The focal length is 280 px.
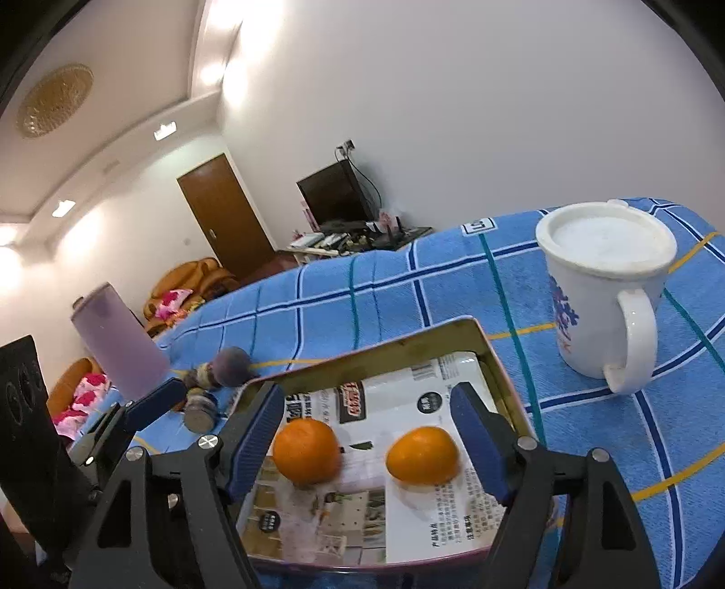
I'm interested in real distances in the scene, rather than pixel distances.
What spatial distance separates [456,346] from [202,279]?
3850mm

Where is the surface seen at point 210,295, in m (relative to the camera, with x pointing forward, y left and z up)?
(3.052, 1.909, 0.208)

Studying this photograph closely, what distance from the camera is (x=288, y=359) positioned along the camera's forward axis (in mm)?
314

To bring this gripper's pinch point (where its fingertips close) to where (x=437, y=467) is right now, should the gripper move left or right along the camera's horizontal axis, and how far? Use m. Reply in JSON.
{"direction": "right", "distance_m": 0.037}

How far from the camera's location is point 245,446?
0.076m

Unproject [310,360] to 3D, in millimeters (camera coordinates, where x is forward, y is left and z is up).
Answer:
(299, 60, -53)

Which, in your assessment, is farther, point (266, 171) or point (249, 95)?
point (266, 171)

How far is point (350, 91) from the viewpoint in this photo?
1253 millimetres

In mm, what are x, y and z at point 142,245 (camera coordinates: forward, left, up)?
(3178, 3423, 1027)

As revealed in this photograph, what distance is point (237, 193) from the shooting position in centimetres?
386.6

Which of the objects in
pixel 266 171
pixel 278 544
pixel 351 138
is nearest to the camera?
pixel 278 544

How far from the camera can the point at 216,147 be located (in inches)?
136.37

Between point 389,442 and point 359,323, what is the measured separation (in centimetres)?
14.6

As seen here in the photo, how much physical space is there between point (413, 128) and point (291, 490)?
1476 millimetres

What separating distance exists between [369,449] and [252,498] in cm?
10.5

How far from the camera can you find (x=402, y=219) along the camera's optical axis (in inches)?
66.21

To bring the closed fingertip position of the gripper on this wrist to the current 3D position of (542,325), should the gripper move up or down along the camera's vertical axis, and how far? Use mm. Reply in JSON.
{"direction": "up", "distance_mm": 26}

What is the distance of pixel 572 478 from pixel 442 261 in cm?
23.6

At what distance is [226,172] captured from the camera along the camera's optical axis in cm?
368.0

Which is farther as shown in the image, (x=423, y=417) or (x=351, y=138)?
(x=351, y=138)

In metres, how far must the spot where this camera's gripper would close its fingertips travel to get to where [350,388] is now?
0.103

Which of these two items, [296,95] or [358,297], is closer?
[358,297]

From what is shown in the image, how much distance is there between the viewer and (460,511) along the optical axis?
4.65 inches

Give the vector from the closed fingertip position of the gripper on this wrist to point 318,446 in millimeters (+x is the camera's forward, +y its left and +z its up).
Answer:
(31, 31, -49)

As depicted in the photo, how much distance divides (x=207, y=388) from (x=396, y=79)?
4.806 ft

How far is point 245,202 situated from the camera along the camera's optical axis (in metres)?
3.982

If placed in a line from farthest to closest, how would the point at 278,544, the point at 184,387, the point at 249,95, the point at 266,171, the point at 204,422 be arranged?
the point at 266,171 > the point at 249,95 > the point at 204,422 > the point at 184,387 > the point at 278,544
